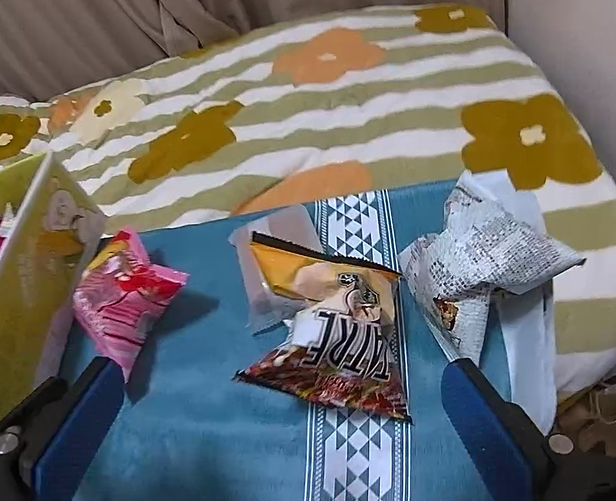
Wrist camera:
Could you work out the distance between point (257, 41) and point (395, 286), in inches? Number only.

37

What depth does the camera see point (257, 41) at, in inches? Number only.

38

Depth of point (105, 85) from the viewer, in inches? Number only.

43

I want to know how far point (221, 426) is from the camera. [inches] Number only.

10

